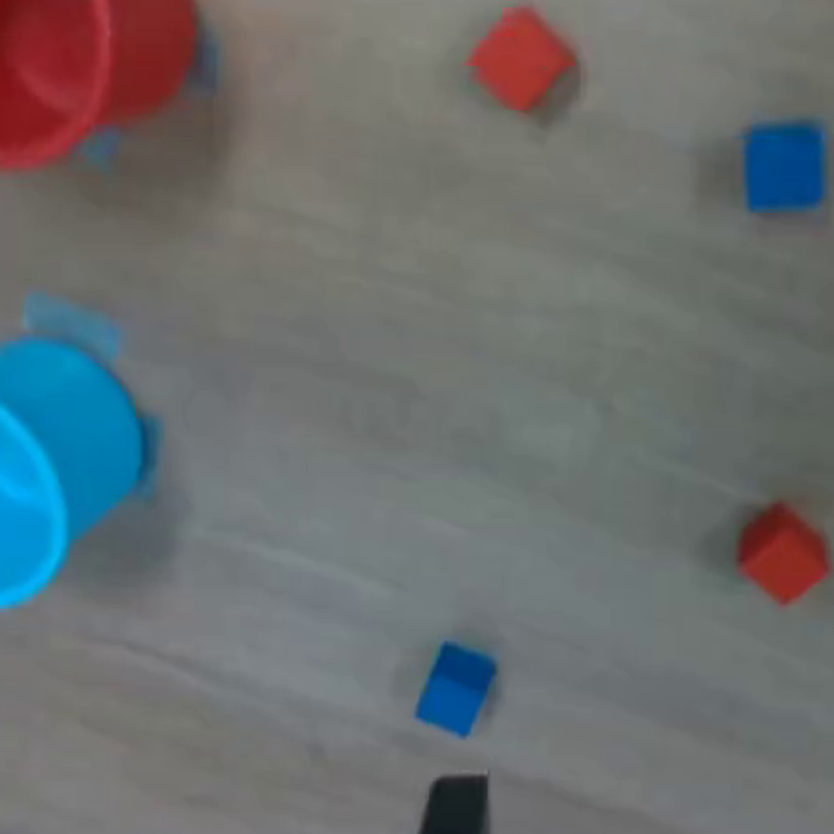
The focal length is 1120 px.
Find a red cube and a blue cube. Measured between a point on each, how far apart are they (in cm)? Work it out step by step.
Red cube: pixel (525, 55), depth ≈ 38.0 cm
Blue cube: pixel (785, 153), depth ≈ 37.9 cm
Gap across the image ≈ 9.4 cm
Depth gap = 38.0 - 37.9 = 0.1 cm
Straight-line distance = √(gap across the image² + depth gap²) = √(9.4² + 0.1²) = 9.4 cm
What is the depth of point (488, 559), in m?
0.484
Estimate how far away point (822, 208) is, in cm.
40.8
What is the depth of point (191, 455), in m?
0.490
